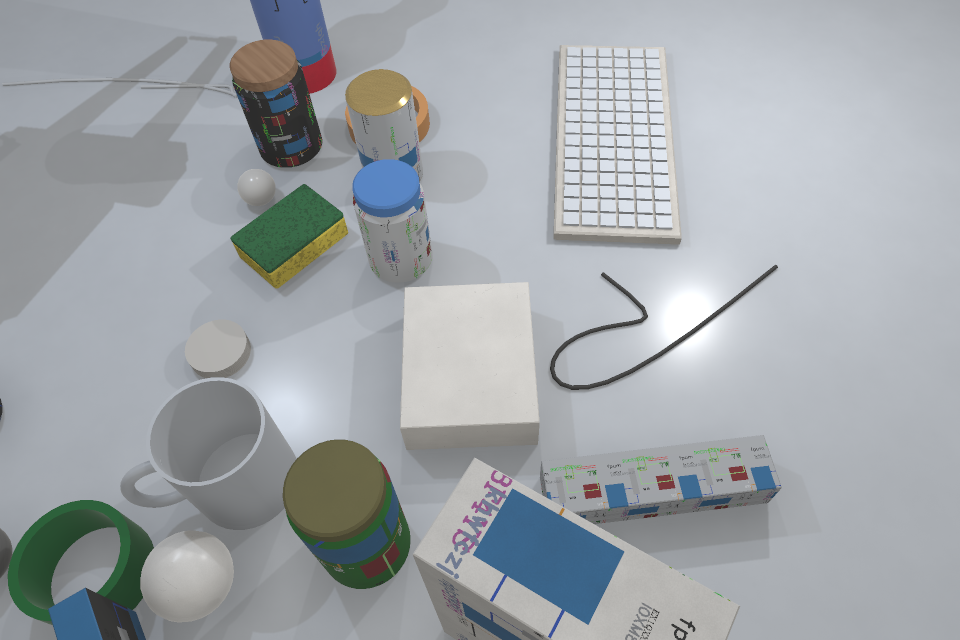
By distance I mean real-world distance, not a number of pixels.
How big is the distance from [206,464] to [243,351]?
110 mm

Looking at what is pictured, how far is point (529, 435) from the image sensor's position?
24.99 inches

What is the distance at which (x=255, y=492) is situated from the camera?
576 millimetres

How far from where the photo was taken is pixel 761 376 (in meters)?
0.682

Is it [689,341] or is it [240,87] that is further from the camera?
[240,87]

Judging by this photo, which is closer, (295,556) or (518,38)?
(295,556)

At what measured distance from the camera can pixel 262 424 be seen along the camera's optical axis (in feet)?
1.826

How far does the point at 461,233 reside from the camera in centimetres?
78.4

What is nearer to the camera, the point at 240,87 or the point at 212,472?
the point at 212,472

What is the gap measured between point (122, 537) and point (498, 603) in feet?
1.151

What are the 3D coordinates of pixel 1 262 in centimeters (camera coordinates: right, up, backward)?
(-50.6, 6.1, -78.4)

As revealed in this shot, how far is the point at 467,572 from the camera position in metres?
0.379

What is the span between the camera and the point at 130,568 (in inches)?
22.35

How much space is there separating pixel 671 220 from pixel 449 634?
0.452m

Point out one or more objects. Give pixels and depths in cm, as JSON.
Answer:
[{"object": "box", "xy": [663, 480], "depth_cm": 59.2}]

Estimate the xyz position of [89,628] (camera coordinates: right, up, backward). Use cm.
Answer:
(-26.5, -20.9, -50.2)

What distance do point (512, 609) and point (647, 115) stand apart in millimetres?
637

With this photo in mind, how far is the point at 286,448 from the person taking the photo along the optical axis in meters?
0.615
